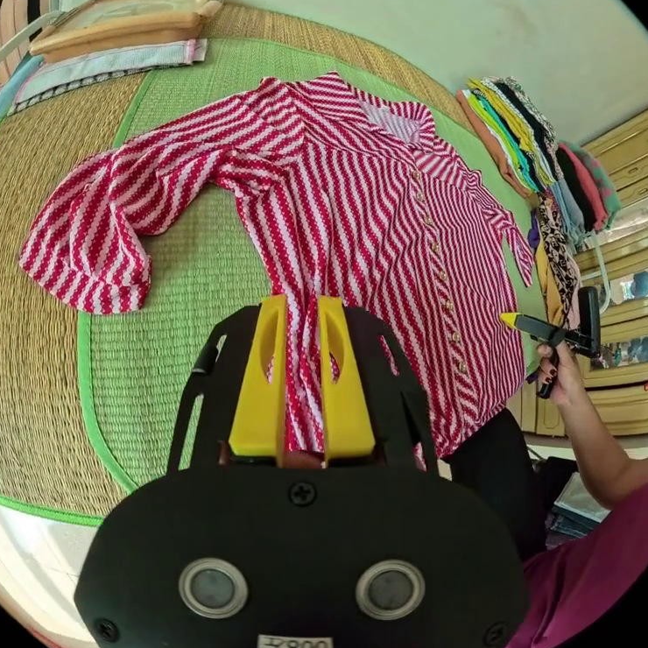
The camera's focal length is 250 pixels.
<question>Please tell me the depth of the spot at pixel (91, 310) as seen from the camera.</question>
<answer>roughly 14.3 cm</answer>
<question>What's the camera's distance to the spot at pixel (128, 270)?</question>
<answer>roughly 14.7 cm</answer>
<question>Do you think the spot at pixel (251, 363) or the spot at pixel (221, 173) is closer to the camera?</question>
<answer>the spot at pixel (251, 363)</answer>
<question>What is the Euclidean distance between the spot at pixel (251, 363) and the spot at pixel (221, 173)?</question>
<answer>roughly 20.5 cm</answer>
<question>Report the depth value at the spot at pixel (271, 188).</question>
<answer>roughly 22.7 cm</answer>
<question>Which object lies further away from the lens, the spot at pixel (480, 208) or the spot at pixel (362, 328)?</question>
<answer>the spot at pixel (480, 208)</answer>
